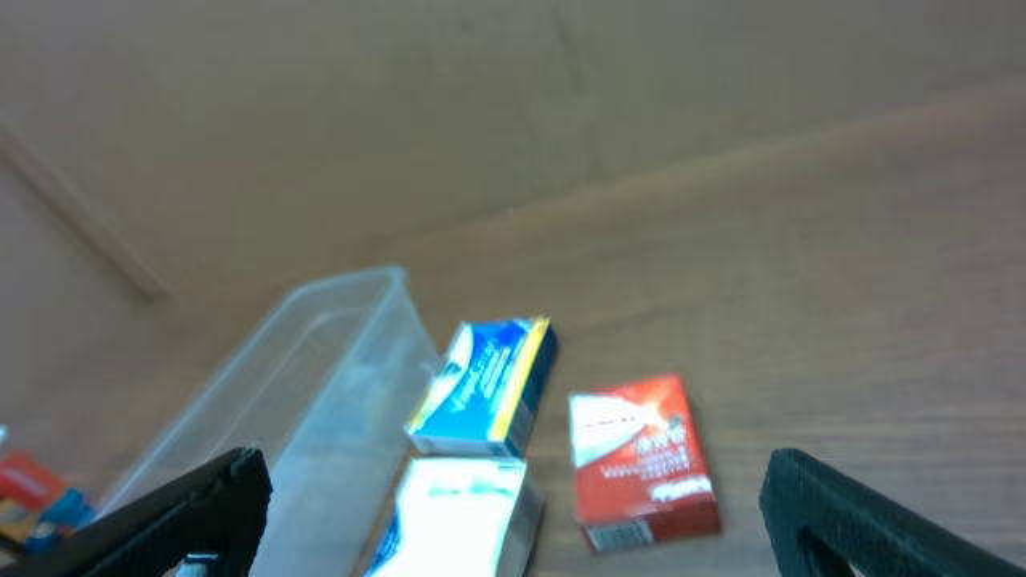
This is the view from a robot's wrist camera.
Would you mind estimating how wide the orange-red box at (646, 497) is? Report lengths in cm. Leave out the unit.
6.7

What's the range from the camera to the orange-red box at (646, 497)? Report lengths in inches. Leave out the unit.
10.3

